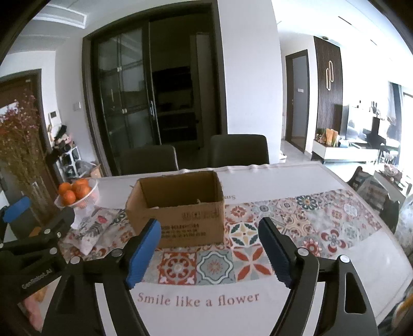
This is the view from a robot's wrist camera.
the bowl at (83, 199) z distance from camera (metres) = 0.50
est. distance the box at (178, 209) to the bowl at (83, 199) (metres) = 0.49
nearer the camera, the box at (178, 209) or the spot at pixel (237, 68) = box at (178, 209)
